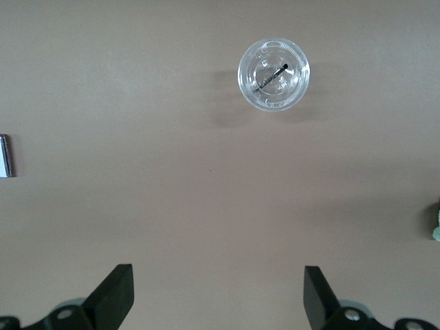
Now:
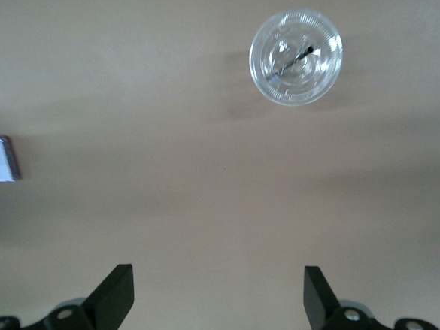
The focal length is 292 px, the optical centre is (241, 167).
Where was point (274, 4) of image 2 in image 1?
[257, 34]
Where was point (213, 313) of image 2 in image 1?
[193, 310]
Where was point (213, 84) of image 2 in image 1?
[203, 96]
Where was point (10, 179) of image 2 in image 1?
[6, 175]
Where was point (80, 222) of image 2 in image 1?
[69, 219]
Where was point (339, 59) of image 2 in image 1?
[307, 76]
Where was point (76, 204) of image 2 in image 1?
[67, 201]
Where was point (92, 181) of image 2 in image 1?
[86, 180]
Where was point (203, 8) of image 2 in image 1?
[198, 34]
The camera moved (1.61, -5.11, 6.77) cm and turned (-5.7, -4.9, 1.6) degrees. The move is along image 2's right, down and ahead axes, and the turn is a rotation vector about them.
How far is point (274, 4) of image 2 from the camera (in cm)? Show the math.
Match in image 1: (257, 34)
Lens distortion: small
Without the rotation = (257, 34) rotated by (5.7, 4.9, -1.6) degrees = (279, -5)
Parallax in y = -5 - 4 = -9 px, too small to triangulate
Depth ≈ 42.2 cm
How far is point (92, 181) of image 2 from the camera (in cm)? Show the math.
Match in image 1: (86, 180)
Lens distortion: small
Without the rotation = (86, 180) rotated by (5.7, 4.9, -1.6) degrees = (117, 155)
Parallax in y = 155 - 181 = -26 px
Pixels from centre = 155 - 167 = -12 px
Depth = (focal length · move down - pixels from centre · move ahead) / parallax = (292 · (-5.11) - (-12) · 6.77) / (-26) = (-1492.12 - (-81.24)) / (-26) = -1410.88 / (-26) = 54.3 cm
